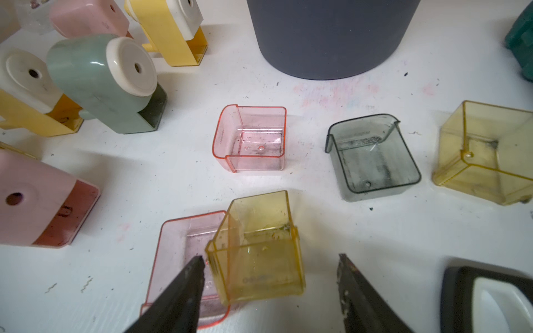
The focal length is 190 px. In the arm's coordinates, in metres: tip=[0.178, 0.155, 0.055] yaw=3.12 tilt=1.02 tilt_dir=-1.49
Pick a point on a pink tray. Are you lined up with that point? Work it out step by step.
Pink tray: pixel (176, 239)
Where the gripper would land, going straight down: (282, 274)
Gap right in the image: about -0.092 m
Gap up in the image: about 0.024 m
Image right, in the arm's axes = (cos(yaw), sin(yaw)) = (cos(3.12), sin(3.12)) = (-1.000, 0.022)
Image up, in the arm's axes = (-sin(yaw), cos(yaw)) = (-0.022, -1.000)
Move = gap right * image right + gap up * image up = -0.092 * (-1.000, 0.022) + 0.024 * (-0.022, -1.000) = (0.091, -0.026) m
Goal = tip + move = (0.178, 0.155) + (0.091, -0.026) = (0.269, 0.129) m
Distance to move = sqrt(0.091^2 + (-0.026)^2) = 0.095 m
Lined up (within 0.02 m)? 0.095 >= 0.02, so no
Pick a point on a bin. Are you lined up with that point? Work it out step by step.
Bin: pixel (332, 37)
Where the gripper would land, going straight down: (282, 274)
Gap right in the image: about 0.056 m
Gap up in the image: about 0.182 m
Image right, in the arm's axes = (cos(yaw), sin(yaw)) = (cos(3.12), sin(3.12)) = (-1.000, 0.022)
Image up, in the arm's axes = (-sin(yaw), cos(yaw)) = (-0.022, -1.000)
Move = gap right * image right + gap up * image up = 0.056 * (-1.000, 0.022) + 0.182 * (-0.022, -1.000) = (-0.060, -0.181) m
Goal = tip + move = (0.178, 0.155) + (-0.060, -0.181) = (0.118, -0.026) m
Distance to move = sqrt((-0.060)^2 + (-0.181)^2) = 0.191 m
Lined up (within 0.02 m)? 0.191 >= 0.02, so no
